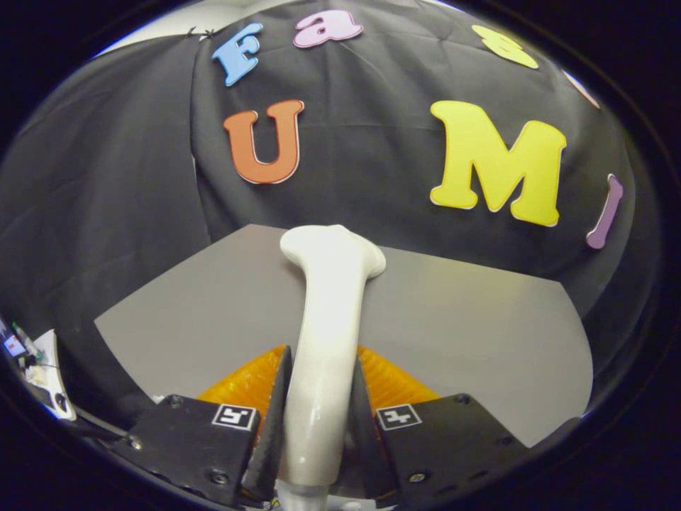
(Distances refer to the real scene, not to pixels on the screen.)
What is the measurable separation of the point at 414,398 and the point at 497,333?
14.3 centimetres

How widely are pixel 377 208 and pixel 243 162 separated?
0.44 m

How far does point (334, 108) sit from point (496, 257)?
60.9cm

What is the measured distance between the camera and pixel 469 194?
0.47 meters

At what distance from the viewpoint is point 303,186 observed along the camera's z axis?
23.72 inches

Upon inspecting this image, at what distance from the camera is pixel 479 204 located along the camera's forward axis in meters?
0.47

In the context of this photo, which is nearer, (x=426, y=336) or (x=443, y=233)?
(x=426, y=336)

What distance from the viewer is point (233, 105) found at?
51.1 centimetres

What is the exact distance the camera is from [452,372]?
0.442 feet

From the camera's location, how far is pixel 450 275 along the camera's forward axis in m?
0.26

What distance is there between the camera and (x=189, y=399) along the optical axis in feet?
0.20

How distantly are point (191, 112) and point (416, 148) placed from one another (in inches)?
30.47

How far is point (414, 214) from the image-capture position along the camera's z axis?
55.1cm

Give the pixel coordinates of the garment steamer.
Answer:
(325, 333)

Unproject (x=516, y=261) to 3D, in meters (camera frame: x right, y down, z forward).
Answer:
(0.491, 0.016, 0.489)

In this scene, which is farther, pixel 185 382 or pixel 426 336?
pixel 426 336

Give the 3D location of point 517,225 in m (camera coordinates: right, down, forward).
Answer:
(0.457, -0.090, 0.447)

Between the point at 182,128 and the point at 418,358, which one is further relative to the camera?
the point at 182,128
